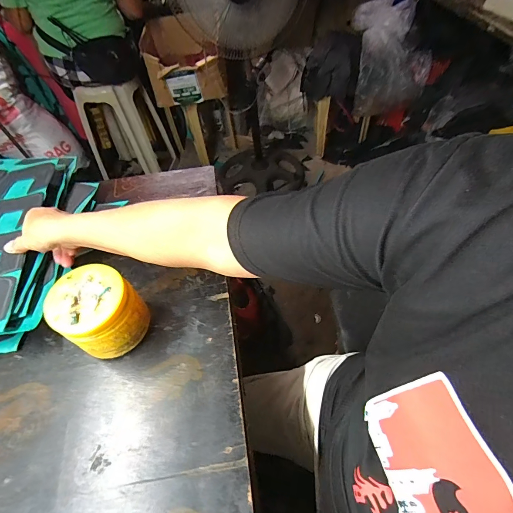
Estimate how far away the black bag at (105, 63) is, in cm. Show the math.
Endpoints: (73, 60), (139, 60)
Real size ≈ 28.2 cm
Size in the image = 139 - 73 = 66 px
Focal length ≈ 310 px
Distance from the camera = focal length · real size / size in the image = 310 · 28.2 / 66 = 132.5 cm
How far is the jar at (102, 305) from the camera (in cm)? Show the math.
Endpoints: (56, 281), (142, 340)
Real size ≈ 13.8 cm
Size in the image = √((142 - 56)² + (340 - 281)²) = 104 px
Distance from the camera = focal length · real size / size in the image = 310 · 13.8 / 104 = 41.1 cm
